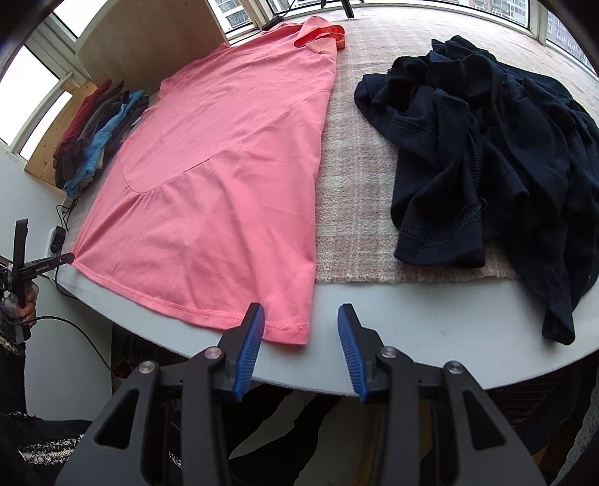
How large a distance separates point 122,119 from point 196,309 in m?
0.59

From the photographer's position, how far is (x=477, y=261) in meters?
0.11

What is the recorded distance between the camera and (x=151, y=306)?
0.20 metres

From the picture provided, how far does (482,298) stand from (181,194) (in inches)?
11.56

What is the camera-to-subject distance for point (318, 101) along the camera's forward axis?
0.703 ft

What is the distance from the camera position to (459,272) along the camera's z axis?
0.406 feet

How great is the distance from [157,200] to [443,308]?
313mm

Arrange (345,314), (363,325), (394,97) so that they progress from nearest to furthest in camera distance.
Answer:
(345,314)
(363,325)
(394,97)

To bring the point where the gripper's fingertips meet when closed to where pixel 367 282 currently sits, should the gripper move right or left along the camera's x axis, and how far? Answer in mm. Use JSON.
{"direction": "right", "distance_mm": 42}

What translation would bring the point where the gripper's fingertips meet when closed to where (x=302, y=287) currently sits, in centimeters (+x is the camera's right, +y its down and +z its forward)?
(0.0, -1.1, 2.3)

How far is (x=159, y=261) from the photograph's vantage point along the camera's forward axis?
0.21 meters

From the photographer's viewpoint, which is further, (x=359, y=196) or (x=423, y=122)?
(x=359, y=196)

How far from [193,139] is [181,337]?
0.817 ft

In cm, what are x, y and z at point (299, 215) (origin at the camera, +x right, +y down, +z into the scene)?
(-0.1, -2.6, 17.5)

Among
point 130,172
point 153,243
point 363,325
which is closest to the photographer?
point 363,325

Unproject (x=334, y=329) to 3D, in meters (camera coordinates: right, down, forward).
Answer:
(0.022, 0.051, 0.141)

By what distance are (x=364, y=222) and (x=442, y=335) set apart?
94 mm

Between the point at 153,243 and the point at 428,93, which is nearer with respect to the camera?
the point at 428,93

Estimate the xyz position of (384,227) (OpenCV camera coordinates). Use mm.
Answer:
(57, -15, 151)

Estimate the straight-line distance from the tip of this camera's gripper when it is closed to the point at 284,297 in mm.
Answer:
27

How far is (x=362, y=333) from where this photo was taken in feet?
0.31

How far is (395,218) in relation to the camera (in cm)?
14.3

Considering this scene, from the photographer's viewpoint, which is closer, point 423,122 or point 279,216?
point 423,122

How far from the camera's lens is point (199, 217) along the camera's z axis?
20.9 centimetres

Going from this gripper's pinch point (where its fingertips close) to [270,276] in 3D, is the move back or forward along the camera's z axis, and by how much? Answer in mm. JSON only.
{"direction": "forward", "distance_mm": 34}

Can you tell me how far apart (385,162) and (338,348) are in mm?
142

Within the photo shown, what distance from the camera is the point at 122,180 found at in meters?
0.32
